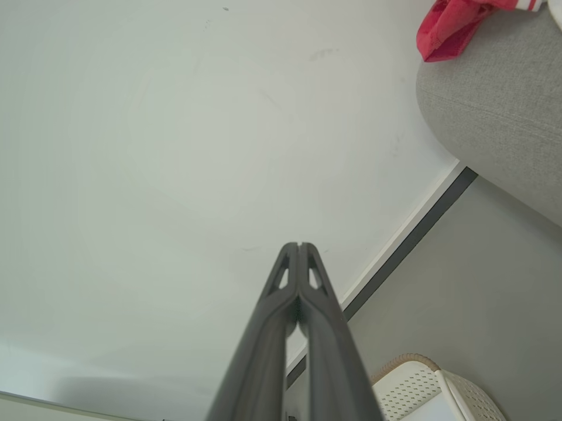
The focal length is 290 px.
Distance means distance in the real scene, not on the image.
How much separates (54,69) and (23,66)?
0.049 meters

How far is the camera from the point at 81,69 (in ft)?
1.627

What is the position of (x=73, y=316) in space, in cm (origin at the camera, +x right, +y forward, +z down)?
(-54.7, 75.9, 27.8)

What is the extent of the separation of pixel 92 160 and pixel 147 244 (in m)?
0.203

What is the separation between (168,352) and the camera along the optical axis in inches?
33.42

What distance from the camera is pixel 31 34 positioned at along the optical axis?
46.9cm

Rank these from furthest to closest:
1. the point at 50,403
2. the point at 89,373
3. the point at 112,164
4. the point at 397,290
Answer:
the point at 89,373 > the point at 50,403 > the point at 397,290 > the point at 112,164

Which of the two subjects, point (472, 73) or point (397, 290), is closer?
point (472, 73)

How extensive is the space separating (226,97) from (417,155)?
39.4 centimetres

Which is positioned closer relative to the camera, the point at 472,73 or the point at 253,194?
the point at 472,73

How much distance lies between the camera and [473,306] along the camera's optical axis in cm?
49.7

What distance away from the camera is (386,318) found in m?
0.688

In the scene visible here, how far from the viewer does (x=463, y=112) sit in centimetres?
29.0

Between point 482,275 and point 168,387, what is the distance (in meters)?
1.001

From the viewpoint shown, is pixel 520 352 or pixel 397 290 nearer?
pixel 520 352

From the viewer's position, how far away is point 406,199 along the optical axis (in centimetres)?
63.7

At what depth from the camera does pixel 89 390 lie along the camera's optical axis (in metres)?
0.926

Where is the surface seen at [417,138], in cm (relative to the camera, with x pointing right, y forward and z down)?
(27.5, 57.1, -14.6)

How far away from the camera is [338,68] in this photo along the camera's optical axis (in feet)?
1.660

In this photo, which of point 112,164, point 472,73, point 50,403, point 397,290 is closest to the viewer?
point 472,73

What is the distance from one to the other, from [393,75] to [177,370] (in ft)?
3.277

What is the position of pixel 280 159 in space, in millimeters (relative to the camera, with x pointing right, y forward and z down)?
(-1, 580, -101)

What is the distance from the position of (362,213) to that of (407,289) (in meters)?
0.226
